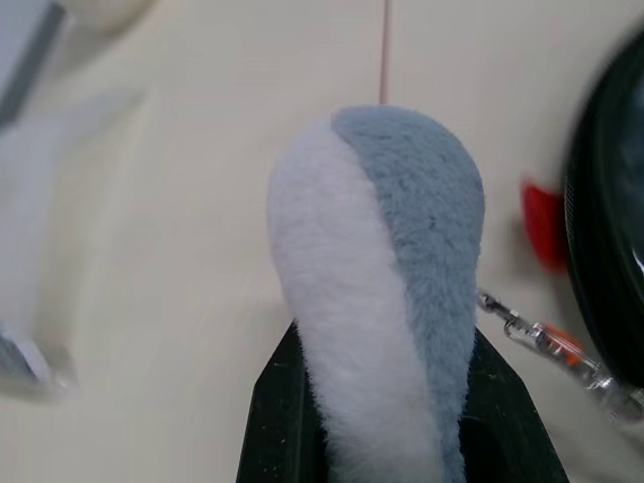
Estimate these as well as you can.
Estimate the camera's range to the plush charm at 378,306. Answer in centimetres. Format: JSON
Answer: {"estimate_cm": 5.9}
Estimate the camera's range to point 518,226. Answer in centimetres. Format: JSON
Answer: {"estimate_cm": 13.5}
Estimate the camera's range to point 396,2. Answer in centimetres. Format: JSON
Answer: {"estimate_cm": 21.7}
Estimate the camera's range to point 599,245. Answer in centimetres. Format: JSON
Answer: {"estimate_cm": 11.3}
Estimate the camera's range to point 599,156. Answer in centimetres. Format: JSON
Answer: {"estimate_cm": 12.1}
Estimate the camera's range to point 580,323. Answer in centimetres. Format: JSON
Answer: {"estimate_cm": 11.6}
